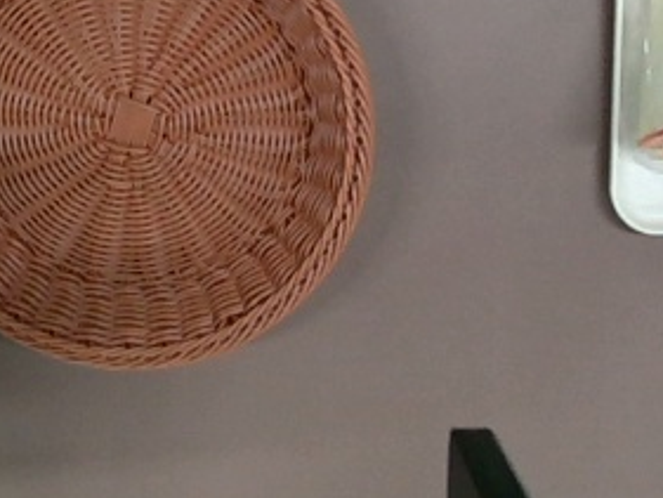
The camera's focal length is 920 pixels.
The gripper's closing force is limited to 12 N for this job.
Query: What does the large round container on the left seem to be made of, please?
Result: It seems to be made of wicker or a wicker-like woven material.
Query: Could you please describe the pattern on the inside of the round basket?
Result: Woven ribs fan out from a small square at the centre, like the spokes of a wheel.
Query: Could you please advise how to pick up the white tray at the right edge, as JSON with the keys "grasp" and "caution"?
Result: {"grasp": "hold it by the rim", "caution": "keep it level so that what is on it does not slide off"}
Query: Measure how far the spot at pixel (371,468) and the round reddish-brown basket located at (126,119) are from each other. Answer in millimetres. Return JSON.
Result: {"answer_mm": 303}
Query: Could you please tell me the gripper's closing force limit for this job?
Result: The closing force limit is 12 N.
Query: How far does the spot at pixel (74,3) lie from the point of view of this shot in millimetres? Return JSON.
Result: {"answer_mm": 544}
